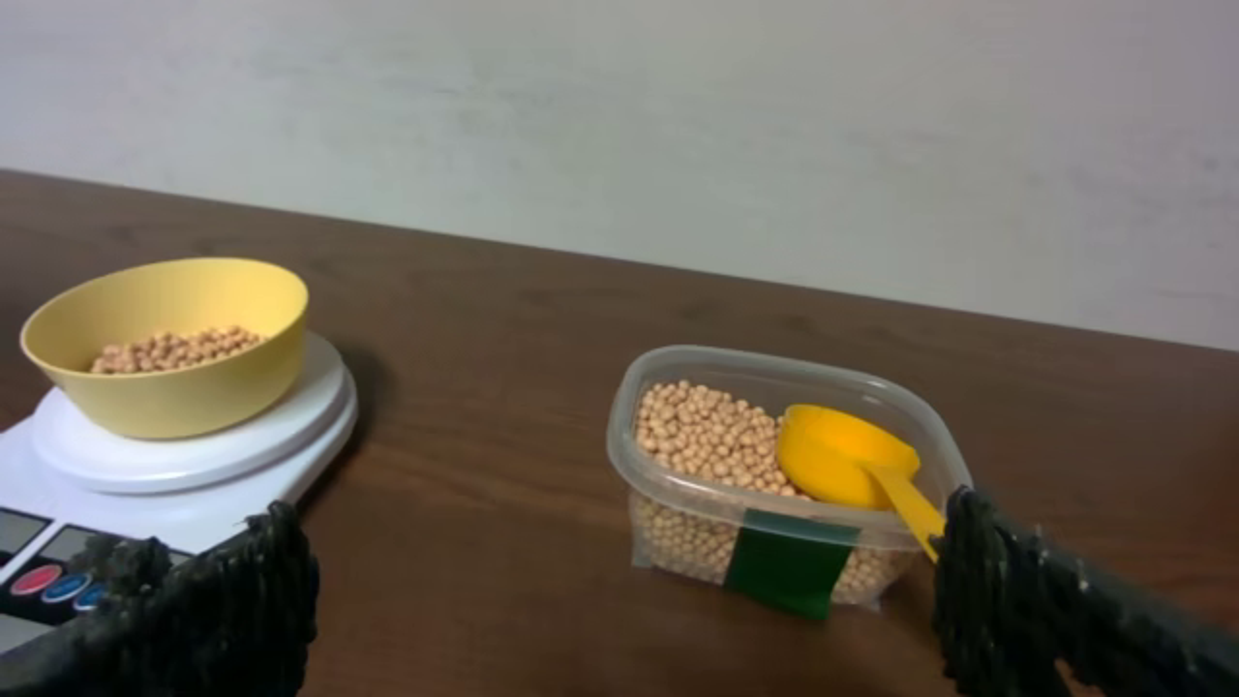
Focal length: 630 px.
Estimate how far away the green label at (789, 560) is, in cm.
26.8
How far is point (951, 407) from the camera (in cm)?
45.9
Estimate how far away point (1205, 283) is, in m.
0.575
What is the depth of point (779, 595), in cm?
28.2
